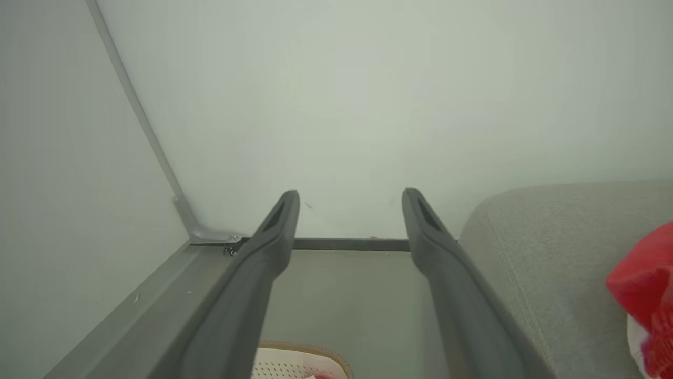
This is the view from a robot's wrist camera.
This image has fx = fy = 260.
**Question:** Camera distance of point [206, 273] in centimetres?
**Answer:** 94.0

**Question:** Point [403, 31] closer than point [74, 164]? Return a boolean.
**Answer:** true

**Question:** Judging from the image, how far is point [74, 164] from point [403, 31] in centimetres?
**Answer:** 89.0

**Question:** Is it the case that point [611, 54] lies farther from the camera than point [153, 64]? Return a boolean.
**Answer:** false

**Question:** distance from point [206, 273] to point [321, 323] in centimetres?
**Answer:** 50.4

**Question:** What distance is there between point [58, 78] and point [153, 64] in centimetres?
**Answer:** 23.3

**Question:** For this image, determine the depth of point [321, 323]. (in centimetres)
**Answer:** 69.7

